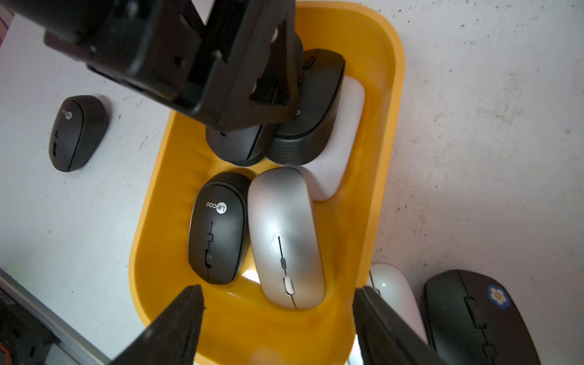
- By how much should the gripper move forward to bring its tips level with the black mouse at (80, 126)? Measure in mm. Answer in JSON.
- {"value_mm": 188}
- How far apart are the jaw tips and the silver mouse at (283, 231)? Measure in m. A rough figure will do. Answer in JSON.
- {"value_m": 0.07}
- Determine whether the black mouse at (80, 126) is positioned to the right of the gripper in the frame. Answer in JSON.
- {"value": false}
